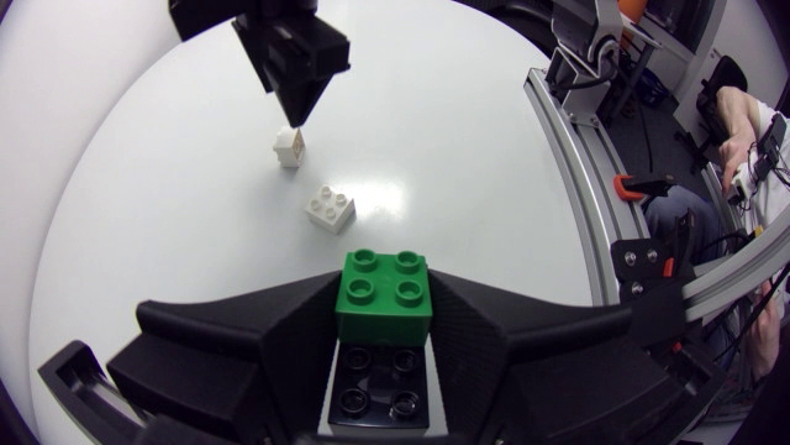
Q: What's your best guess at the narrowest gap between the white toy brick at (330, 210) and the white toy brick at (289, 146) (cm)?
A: 5.0 cm
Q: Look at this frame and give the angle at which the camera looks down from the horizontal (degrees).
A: 63°
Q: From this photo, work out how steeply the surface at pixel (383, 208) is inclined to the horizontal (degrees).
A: 0°
